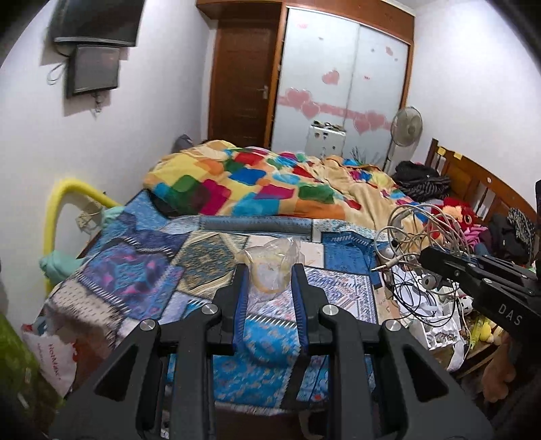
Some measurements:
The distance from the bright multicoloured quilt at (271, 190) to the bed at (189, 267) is 43.4 cm.
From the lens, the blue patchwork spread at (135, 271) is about 38.9 cm away.
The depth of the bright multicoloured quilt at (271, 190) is 77.9 cm.
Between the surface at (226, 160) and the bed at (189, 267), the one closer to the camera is the bed at (189, 267).
